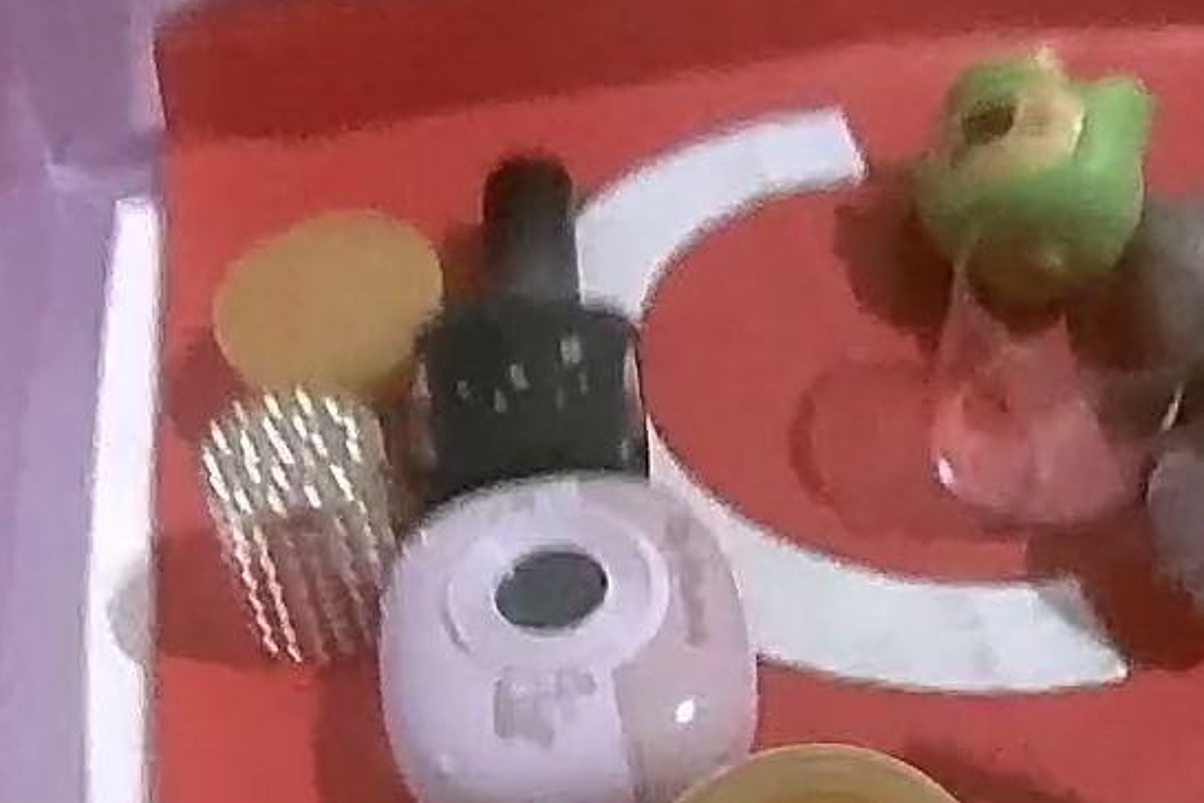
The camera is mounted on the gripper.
[request] If the black bottle near (532, 367) were packed so it is in the same image column as the amber lid, would that mean pushing it right?
[reply] No.
[request] Suppose a detector swapped the horizontal pixel positions of the black bottle near (532, 367) and the amber lid, with x growing rightward. Would the x-value it gives the black bottle near (532, 367) be too large or too small?
[reply] Too small.
[request] Which direction of camera yaw, left or right, would bring the silver cylinder near (301, 532) closer to the middle of the image?
[reply] Left.
[request] Should a rope on the green frog toy be pulled rightwards to centre it in the frame?
[reply] No.
[request] If arms enter from the left and right edges of the photo and the nearer arm always does the grasp, should the left arm take the green frog toy?
[reply] No.
